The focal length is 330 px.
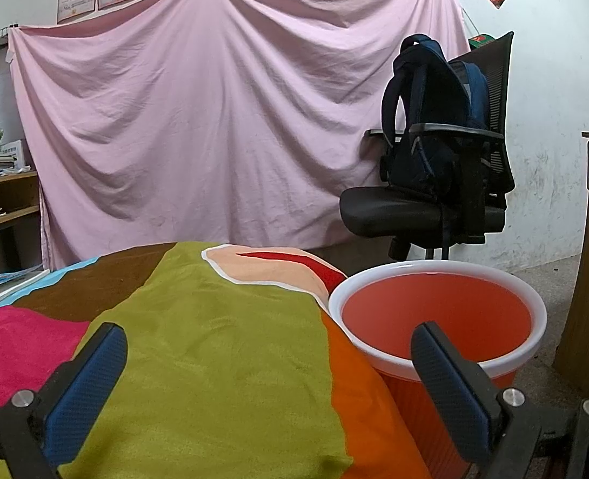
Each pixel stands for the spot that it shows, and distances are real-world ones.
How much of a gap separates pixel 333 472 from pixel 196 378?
109 millimetres

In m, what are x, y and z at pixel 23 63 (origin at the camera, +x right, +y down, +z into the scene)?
(-1.061, -0.705, 0.847)

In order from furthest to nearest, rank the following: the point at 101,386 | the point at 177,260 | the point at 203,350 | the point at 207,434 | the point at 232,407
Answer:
the point at 177,260
the point at 203,350
the point at 232,407
the point at 207,434
the point at 101,386

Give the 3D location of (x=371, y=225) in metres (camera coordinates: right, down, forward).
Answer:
(0.176, -0.031, 0.747)

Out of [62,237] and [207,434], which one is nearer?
[207,434]

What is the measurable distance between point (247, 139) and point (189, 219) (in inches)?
14.22

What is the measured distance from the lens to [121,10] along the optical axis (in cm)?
93.8

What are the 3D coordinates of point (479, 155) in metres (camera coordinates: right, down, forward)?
(0.417, -0.183, 0.643)

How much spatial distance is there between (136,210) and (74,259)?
1.060ft

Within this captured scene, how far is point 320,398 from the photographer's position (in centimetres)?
20.0

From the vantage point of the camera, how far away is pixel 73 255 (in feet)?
3.485

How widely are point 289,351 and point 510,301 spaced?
1.069ft

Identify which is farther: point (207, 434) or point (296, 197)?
point (296, 197)

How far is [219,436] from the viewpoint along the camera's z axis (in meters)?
0.150

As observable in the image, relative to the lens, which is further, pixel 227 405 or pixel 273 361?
pixel 273 361

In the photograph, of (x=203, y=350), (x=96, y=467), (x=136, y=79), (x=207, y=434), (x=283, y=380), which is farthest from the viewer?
(x=136, y=79)

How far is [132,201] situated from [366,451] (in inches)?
46.53

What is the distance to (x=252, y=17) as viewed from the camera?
1.037m

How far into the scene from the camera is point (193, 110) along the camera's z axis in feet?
3.590

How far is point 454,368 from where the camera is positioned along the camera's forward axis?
84mm

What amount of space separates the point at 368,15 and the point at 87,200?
1.317m

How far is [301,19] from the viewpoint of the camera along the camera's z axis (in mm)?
1063

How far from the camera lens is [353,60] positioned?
1100mm
